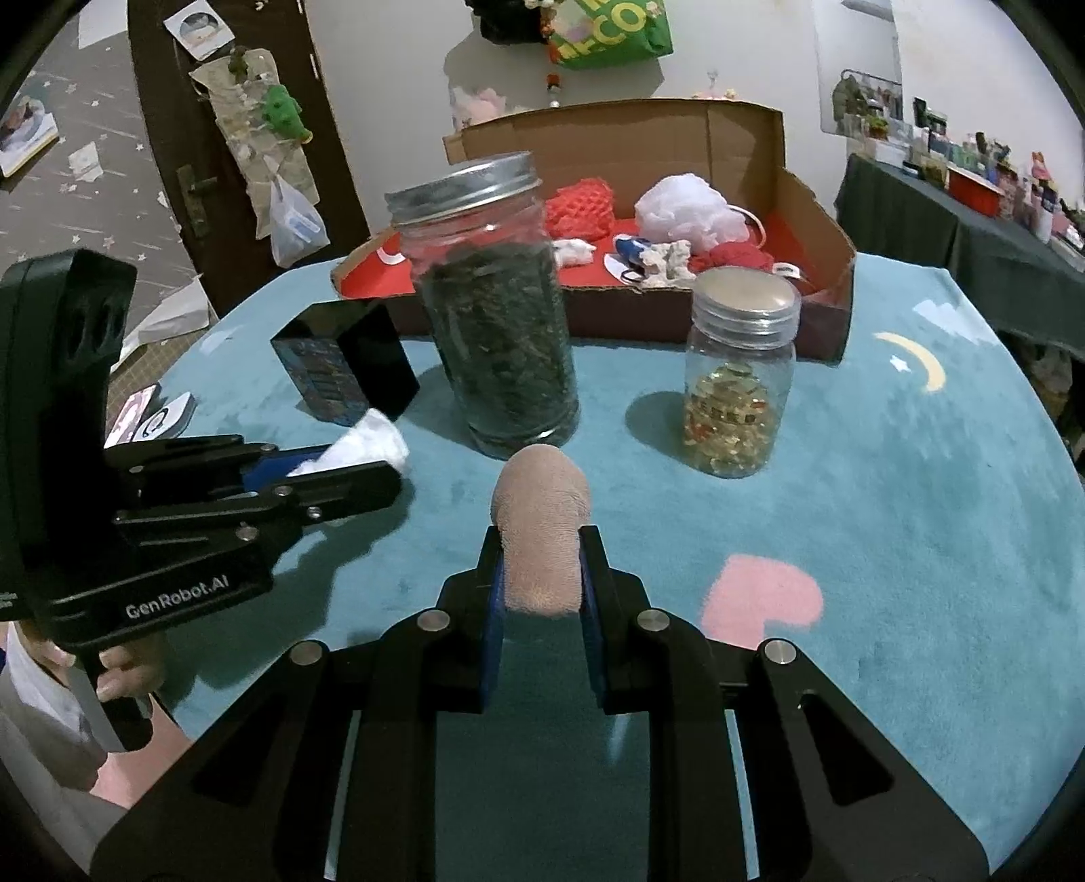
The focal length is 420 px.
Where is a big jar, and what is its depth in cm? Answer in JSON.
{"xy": [499, 304], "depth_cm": 14.3}
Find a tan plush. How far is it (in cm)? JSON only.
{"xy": [542, 537], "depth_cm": 10.4}
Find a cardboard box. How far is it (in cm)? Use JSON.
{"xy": [746, 156], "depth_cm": 31.9}
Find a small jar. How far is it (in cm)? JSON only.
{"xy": [740, 378], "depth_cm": 13.4}
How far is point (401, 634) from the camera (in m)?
0.072
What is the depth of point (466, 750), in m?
0.105
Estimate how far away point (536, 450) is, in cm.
12.7
